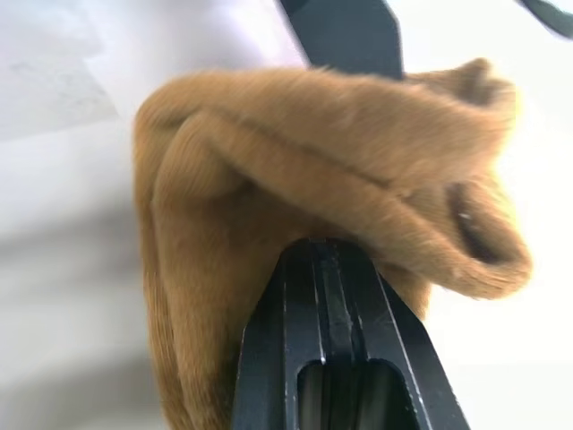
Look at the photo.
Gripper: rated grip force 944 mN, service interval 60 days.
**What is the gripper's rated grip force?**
944 mN

**How far away from the viewer does the spot at pixel 268,161 sit? [cm] Leave out the unit.**
7.0

**Give the 3D distance separating the spot at pixel 51,239 and the spot at pixel 268,161. [cm] Leave out the unit.**
6.1

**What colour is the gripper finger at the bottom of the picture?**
The gripper finger is black.

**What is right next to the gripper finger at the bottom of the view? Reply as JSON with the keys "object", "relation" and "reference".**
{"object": "folded fuzzy fabric", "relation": "next to", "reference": "gripper finger"}

**Please estimate how far the spot at pixel 365,246 lies from the spot at pixel 330,333. [cm] Leave out the unit.**
2.3

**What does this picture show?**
It shows a close-up of a folded piece of fuzzy brown fabric at a black gripper, against a blurry, pale background.

